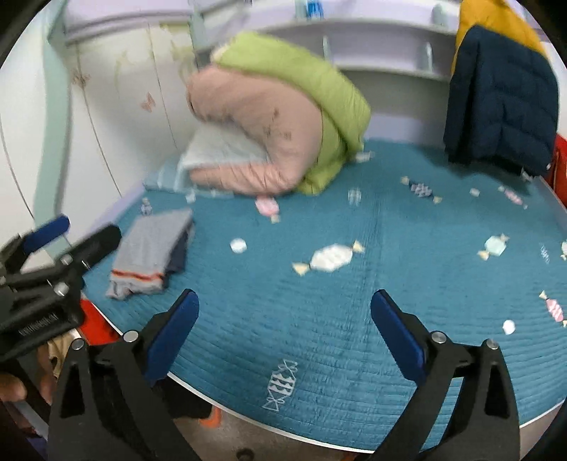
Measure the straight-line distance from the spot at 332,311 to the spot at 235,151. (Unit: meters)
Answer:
Just about 0.591 m.
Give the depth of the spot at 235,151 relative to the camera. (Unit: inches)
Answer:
I'd say 27.8 in.
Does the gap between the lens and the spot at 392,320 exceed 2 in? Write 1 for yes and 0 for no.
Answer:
1
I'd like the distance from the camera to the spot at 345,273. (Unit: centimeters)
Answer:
Approximately 47.6 cm.
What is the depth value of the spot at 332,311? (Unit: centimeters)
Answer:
Its depth is about 41.4 cm.
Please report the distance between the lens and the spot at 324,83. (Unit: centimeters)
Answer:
That's 60.5 cm.
